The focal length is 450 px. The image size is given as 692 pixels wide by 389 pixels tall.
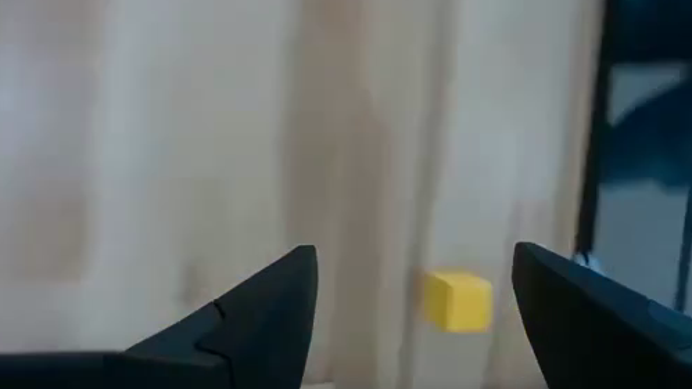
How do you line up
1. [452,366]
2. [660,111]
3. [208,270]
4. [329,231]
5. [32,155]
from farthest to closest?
1. [660,111]
2. [452,366]
3. [329,231]
4. [208,270]
5. [32,155]

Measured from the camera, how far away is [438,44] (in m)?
0.28

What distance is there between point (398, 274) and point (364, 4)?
0.17 metres

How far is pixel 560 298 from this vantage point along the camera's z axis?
0.08 metres

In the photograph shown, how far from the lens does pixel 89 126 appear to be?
22.3 cm

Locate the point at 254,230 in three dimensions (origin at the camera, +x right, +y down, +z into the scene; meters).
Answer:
(-0.051, 0.020, 0.255)

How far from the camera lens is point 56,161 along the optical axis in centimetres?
22.0

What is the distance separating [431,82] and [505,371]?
220mm

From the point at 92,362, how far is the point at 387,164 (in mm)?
249

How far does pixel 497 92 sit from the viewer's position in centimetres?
30.3

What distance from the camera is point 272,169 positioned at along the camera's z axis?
25.5cm

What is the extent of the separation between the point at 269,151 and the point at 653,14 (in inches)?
12.83

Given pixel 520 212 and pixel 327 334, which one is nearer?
pixel 327 334

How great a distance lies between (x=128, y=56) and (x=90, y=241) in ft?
0.31

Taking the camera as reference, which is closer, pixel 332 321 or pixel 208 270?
pixel 208 270

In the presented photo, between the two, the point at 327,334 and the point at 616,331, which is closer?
the point at 616,331

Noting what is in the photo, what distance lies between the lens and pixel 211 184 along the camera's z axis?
24.5 centimetres

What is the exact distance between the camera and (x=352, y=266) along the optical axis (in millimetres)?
279

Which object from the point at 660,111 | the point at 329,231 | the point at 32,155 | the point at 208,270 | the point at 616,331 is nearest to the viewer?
the point at 616,331

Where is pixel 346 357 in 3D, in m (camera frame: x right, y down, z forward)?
(0.000, 0.102, 0.283)

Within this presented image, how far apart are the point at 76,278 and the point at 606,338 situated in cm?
23.5

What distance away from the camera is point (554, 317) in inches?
3.31

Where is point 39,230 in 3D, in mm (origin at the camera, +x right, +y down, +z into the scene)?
(-144, 17, 220)
